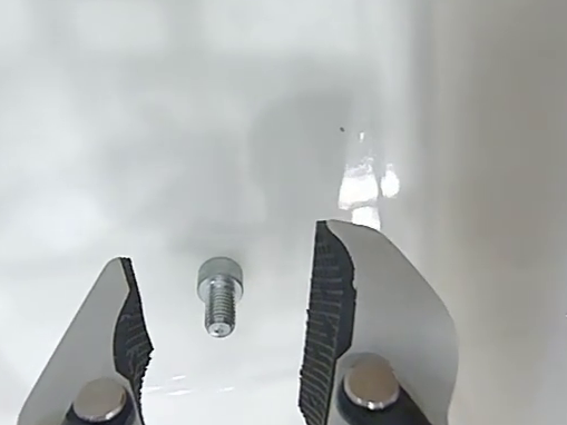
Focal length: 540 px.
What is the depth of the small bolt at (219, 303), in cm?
14.8
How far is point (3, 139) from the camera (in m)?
0.13
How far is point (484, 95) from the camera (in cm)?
11.6
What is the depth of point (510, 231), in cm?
14.1
